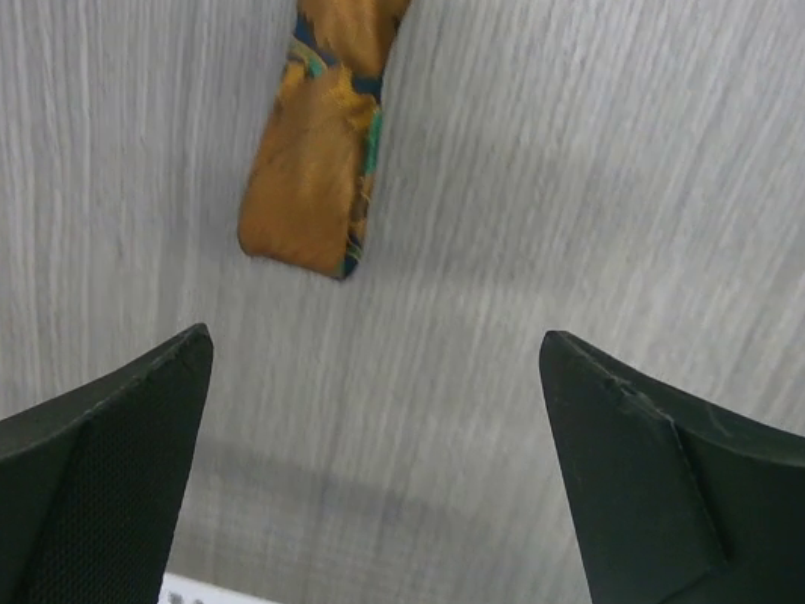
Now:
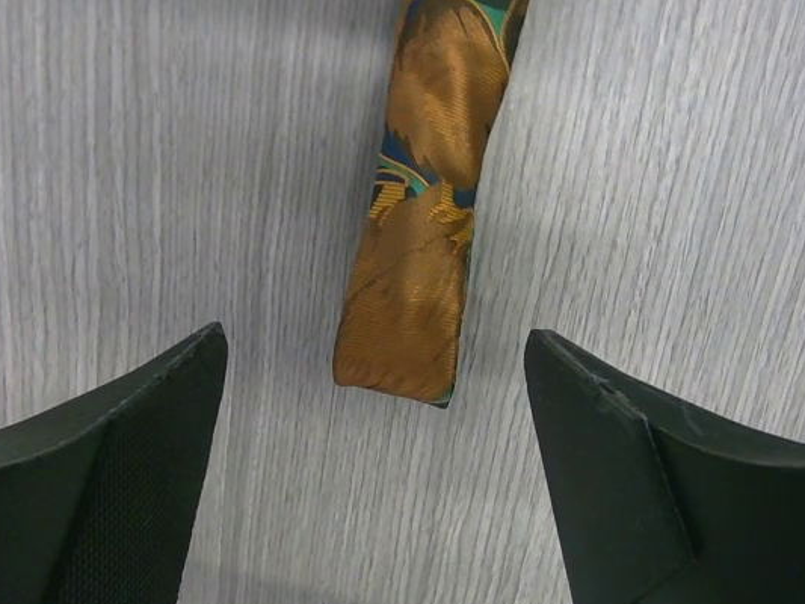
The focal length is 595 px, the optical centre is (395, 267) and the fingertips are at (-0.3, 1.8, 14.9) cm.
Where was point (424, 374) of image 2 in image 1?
[318, 248]
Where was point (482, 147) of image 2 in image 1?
[389, 37]
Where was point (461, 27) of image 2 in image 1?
out of view
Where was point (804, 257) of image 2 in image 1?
[694, 166]
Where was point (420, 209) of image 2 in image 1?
[318, 89]
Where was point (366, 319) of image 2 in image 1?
[265, 192]
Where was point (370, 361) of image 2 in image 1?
[270, 231]
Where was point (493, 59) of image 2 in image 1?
out of view
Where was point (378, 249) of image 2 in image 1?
[279, 127]
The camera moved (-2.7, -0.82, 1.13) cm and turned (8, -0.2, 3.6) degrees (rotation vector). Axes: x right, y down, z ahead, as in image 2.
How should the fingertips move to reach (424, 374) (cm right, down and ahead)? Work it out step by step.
Match in image 1: (318, 248)
Lens distortion: small
With the camera's turn undone = (318, 248) rotated by (-8, 0.2, -3.6) degrees = (321, 336)
Disparity in x = 321 - 424 = -103 px
Pixels from centre = 321 - 395 = -74 px
Depth = (focal length · move right - pixels from centre · move ahead) / disparity = (595 · (-2.7) - (-74) · 1.13) / (-103) = (-1606.5 - (-83.62)) / (-103) = -1522.88 / (-103) = 14.8 cm
Right of the camera = (x - centre x) · depth / focal length = (424 - 395) · 14.8 / 595 = 0.7 cm
Down from the camera = (y - centre y) · depth / focal length = (374 - 267) · 14.8 / 595 = 2.7 cm
From the fingertips = (right, down, depth) - fingertips = (0.7, 2.7, 14.8) - (-0.3, 1.8, 14.9) = (1.0, 0.9, -0.1) cm
Would closing now pinch that exact spot? yes
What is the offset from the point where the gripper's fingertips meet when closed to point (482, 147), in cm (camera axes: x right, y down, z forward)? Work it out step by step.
Match in image 1: (389, 37)
Lens distortion: small
With the camera's turn undone = (389, 37) rotated by (-8, 0.2, -3.6) degrees = (380, 129)
Disparity in x = 380 - 482 = -102 px
Pixels from centre = 380 - 395 = -15 px
Depth = (focal length · move right - pixels from centre · move ahead) / disparity = (595 · (-2.7) - (-15) · 1.13) / (-102) = (-1606.5 - (-16.95)) / (-102) = -1589.55 / (-102) = 15.6 cm
Right of the camera = (x - centre x) · depth / focal length = (482 - 395) · 15.6 / 595 = 2.3 cm
Down from the camera = (y - centre y) · depth / focal length = (147 - 267) · 15.6 / 595 = -3.1 cm
From the fingertips = (right, down, depth) - fingertips = (2.3, -3.1, 15.6) - (-0.3, 1.8, 14.9) = (2.6, -4.9, 0.7) cm
Would closing now pinch that exact spot? no
